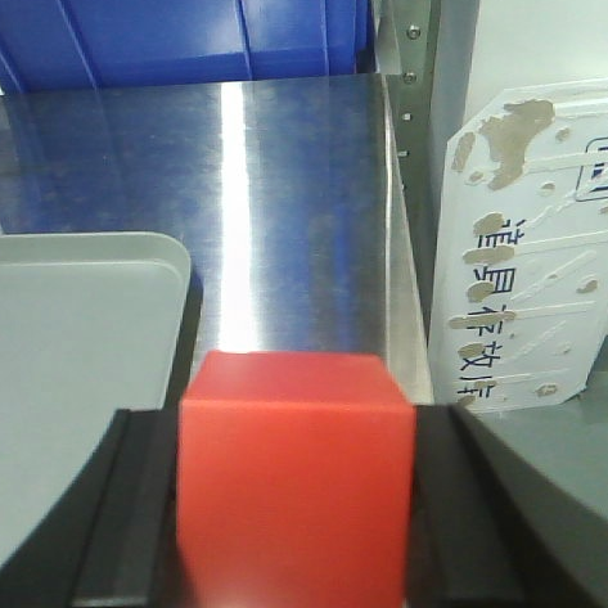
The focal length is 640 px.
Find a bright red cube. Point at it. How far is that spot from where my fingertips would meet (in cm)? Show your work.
Where the fingertips would meet: at (289, 440), depth ≈ 12.0 cm
Bright red cube: at (296, 460), depth ≈ 8.6 cm
Ahead = object depth − fingertip depth = 8.6 − 12.0 = -3.4 cm
Right of the fingertips ≈ 0.1 cm
Down from the fingertips ≈ -0.6 cm
Straight-line distance = √(ahead² + right² + down²) = √((-3.4)² + 0.1² + (-0.6)²) = 3.5 cm
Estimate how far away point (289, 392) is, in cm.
9.2
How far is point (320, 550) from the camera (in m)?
0.087
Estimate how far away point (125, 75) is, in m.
0.554
